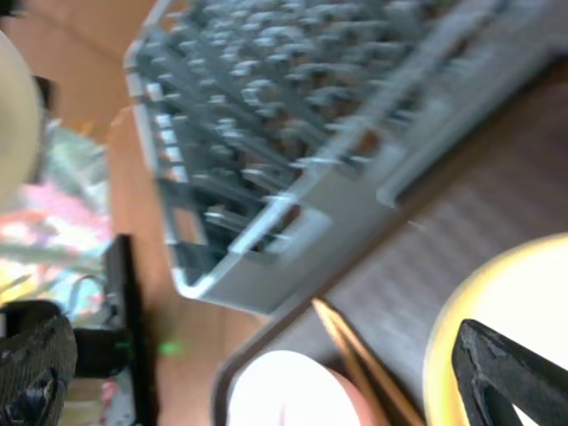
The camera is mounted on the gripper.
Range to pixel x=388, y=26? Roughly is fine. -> 36 cm
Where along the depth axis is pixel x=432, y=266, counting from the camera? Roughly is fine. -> 29 cm
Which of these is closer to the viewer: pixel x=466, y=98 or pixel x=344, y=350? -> pixel x=466, y=98
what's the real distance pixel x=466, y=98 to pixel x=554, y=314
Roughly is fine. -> 14 cm
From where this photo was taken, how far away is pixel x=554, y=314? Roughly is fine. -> 23 cm
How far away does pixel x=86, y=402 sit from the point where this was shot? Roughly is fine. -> 46 cm
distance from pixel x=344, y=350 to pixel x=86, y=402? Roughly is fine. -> 36 cm
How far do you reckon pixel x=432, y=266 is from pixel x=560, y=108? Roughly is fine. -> 13 cm
